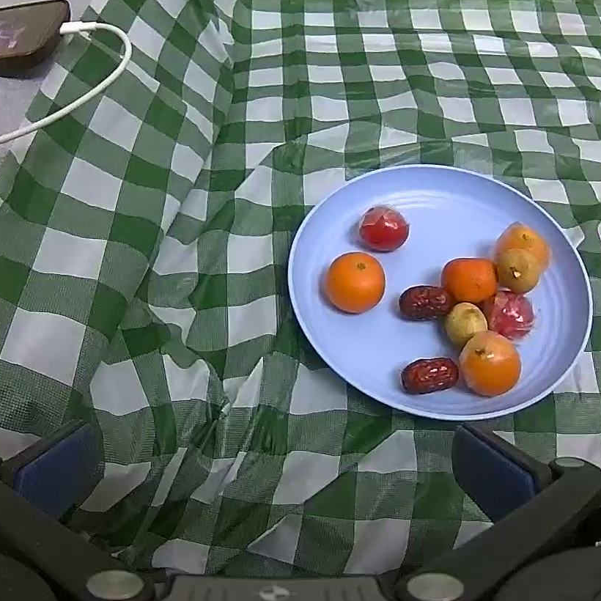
Edge to edge, how wide is the round orange at column 353, row 283, in millimetres? No need to be exact. 38
Which is farther away in this picture, the round orange at column 353, row 283 or the blue plate at column 455, row 209? blue plate
Along the viewing direction, how far away is the phone at column 7, row 41, in millimetres? No need to be exact. 283
Can you measure the phone at column 7, row 41 to the blue plate at column 455, row 209, in millimetres? No need to be exact. 328
